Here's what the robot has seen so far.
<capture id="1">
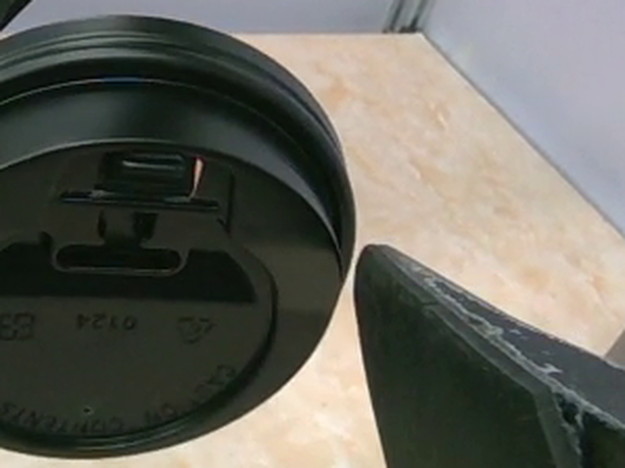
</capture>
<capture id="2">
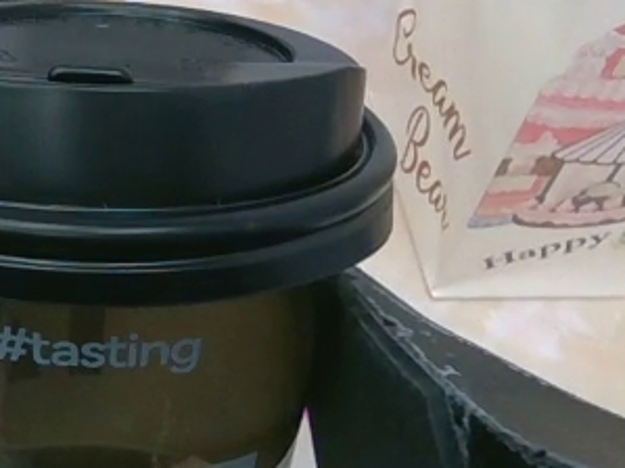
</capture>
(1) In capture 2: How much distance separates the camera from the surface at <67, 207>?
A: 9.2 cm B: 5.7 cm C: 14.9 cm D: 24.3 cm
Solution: A
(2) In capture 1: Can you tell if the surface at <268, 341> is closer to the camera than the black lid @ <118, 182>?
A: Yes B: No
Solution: B
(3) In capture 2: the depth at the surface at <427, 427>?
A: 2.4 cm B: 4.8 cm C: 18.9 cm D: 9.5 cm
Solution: D
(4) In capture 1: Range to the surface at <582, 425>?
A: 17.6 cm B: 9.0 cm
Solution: B
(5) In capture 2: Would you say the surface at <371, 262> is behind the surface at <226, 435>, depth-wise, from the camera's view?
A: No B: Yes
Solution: B
